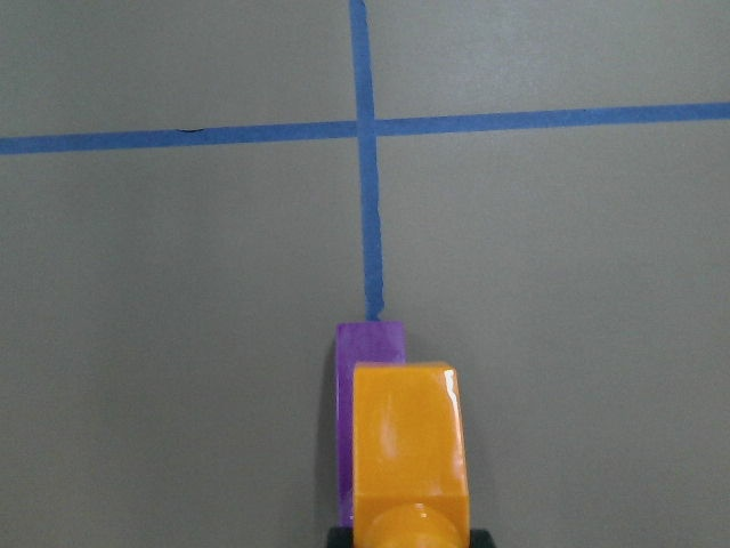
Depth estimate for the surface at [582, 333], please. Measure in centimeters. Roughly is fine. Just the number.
26

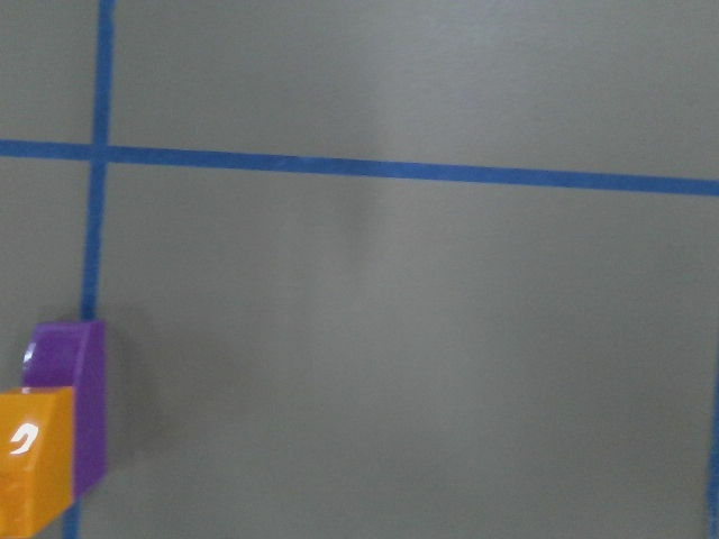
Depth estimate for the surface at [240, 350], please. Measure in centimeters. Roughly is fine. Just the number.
31

